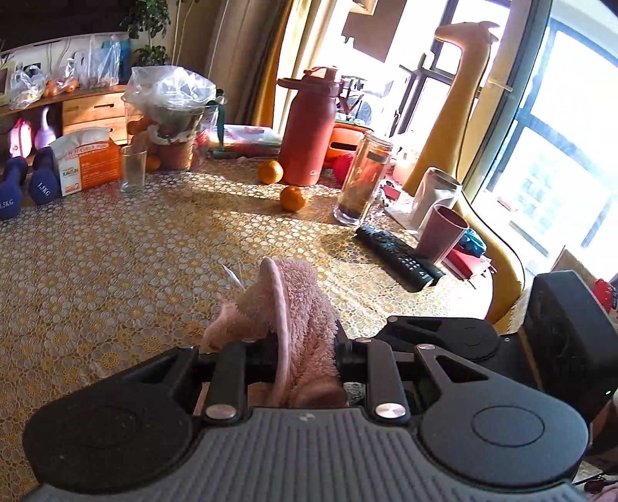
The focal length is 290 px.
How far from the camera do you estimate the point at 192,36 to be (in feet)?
4.162

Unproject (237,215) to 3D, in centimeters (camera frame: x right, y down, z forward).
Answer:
(-11.2, -7.0, 46.5)

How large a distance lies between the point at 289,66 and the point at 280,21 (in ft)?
0.951

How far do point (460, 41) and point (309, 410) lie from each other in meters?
1.200

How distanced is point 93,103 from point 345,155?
1.385m

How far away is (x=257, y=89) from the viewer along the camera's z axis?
4.740 feet

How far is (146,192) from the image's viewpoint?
1.460 feet

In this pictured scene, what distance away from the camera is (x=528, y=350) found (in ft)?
0.437

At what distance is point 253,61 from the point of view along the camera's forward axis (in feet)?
4.538

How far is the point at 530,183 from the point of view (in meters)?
1.963

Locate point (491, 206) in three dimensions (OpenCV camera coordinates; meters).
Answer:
(1.462, -0.400, 1.916)

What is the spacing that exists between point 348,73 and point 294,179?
1718 millimetres

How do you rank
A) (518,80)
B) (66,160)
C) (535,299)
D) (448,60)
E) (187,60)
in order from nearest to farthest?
(535,299), (66,160), (518,80), (187,60), (448,60)

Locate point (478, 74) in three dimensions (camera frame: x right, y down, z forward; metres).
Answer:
(0.627, -0.663, 0.747)

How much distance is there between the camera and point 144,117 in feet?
1.566

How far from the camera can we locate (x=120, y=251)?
12.88 inches

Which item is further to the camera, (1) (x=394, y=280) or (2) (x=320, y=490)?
(1) (x=394, y=280)

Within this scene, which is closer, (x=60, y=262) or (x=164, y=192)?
(x=60, y=262)

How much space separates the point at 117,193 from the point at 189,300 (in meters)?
0.278

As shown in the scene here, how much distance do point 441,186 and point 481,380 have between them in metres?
0.565

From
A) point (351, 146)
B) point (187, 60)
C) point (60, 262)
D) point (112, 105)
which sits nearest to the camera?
point (60, 262)

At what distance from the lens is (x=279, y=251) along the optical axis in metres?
0.419

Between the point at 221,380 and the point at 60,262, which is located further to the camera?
the point at 60,262
